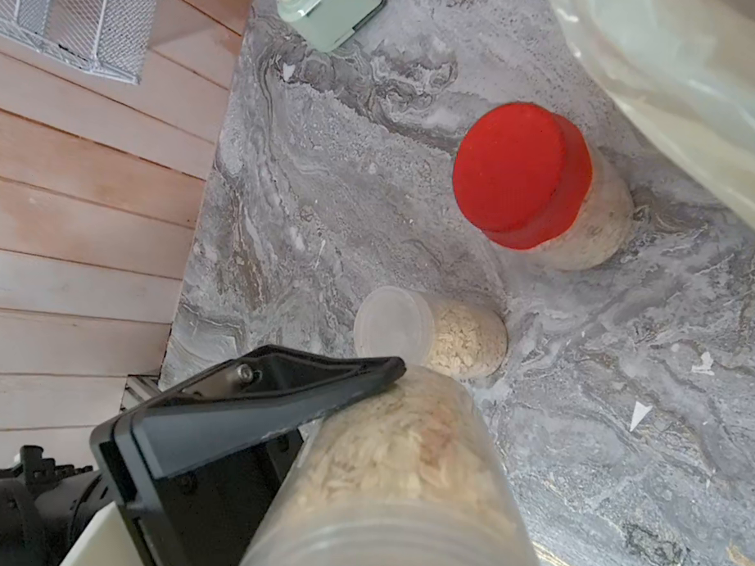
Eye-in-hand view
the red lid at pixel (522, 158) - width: 72 millimetres
